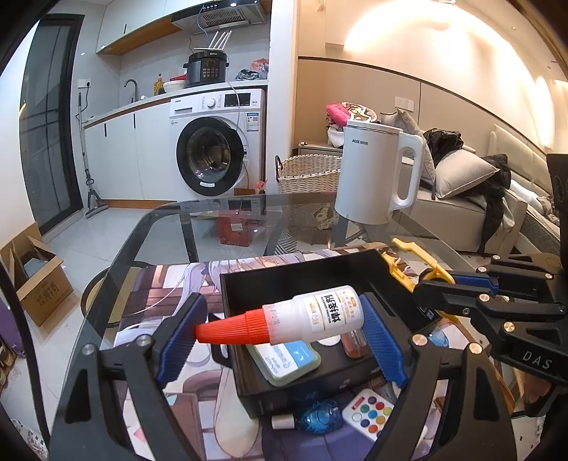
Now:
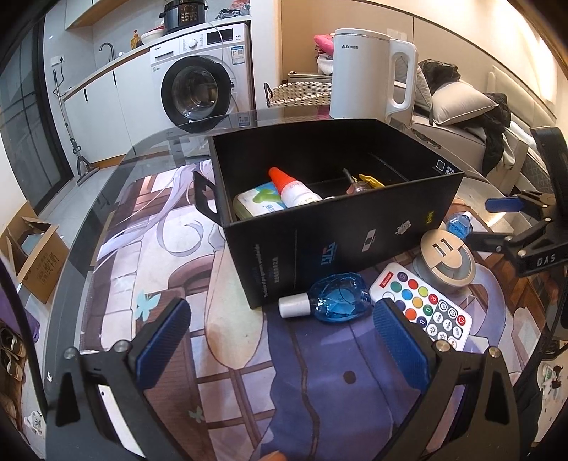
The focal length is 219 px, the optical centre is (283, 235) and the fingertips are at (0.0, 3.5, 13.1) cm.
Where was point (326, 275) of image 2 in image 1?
[309, 403]
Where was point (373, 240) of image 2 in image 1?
[348, 382]
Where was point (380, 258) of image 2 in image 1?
[357, 383]
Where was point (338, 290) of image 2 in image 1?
[317, 413]
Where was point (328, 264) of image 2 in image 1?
[311, 398]
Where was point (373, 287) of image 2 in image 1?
[346, 409]
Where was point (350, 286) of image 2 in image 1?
[326, 411]
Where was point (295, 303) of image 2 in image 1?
[283, 420]
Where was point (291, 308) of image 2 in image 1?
[280, 424]
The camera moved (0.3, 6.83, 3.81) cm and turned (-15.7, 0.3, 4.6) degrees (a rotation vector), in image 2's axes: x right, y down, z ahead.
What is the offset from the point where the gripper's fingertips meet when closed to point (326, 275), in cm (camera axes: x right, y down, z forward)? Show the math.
Match in image 1: (309, 403)
Lens distortion: too large to triangulate
Depth ~ 13.8 cm
Right of the camera = (x - centre x) * depth / focal length = (326 - 283) * 13.8 / 219 = 2.7 cm
Down from the camera = (y - centre y) * depth / focal length = (275 - 235) * 13.8 / 219 = 2.5 cm
From the fingertips = (right, down, depth) - fingertips = (2.7, 2.5, 13.8) - (0.0, 3.5, 13.1) = (2.7, -1.0, 0.7) cm
Between the fingers? maybe
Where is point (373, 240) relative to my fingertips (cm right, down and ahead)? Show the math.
Match in image 1: (348, 382)
Lens distortion: too large to triangulate
Depth ~ 13.1 cm
Right of the camera ~ 5.7 cm
Down from the camera ~ 0.3 cm
From the fingertips = (right, down, depth) - fingertips = (5.7, 0.3, 13.1) - (0.0, 3.5, 13.1) = (5.7, -3.2, 0.0) cm
Between the fingers? no
